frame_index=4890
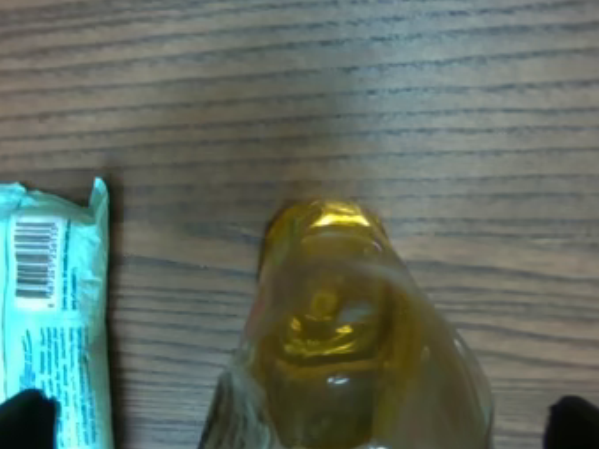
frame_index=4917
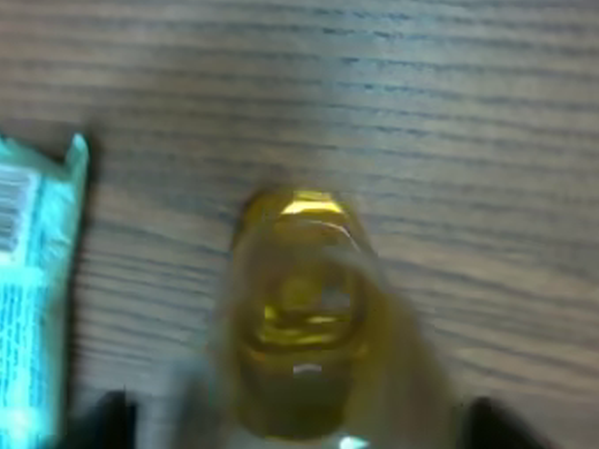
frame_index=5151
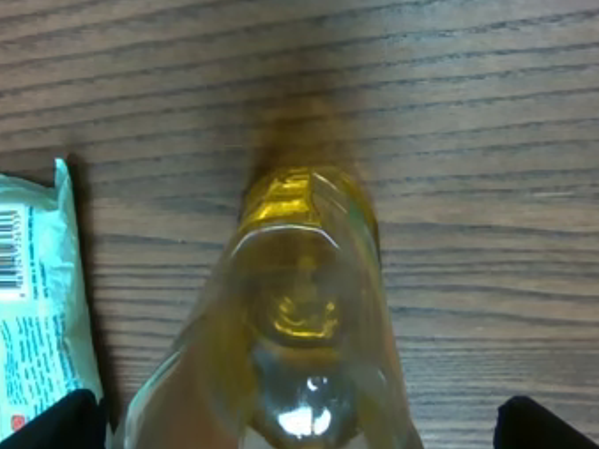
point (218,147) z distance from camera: 18.5 centimetres
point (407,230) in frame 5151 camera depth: 18.9 centimetres
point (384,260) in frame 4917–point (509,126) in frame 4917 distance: 6.4 centimetres
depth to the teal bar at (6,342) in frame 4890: 18.4 centimetres
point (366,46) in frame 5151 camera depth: 17.3 centimetres
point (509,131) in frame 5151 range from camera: 17.8 centimetres
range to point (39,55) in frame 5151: 17.9 centimetres
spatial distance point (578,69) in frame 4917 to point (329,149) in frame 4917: 9.1 centimetres
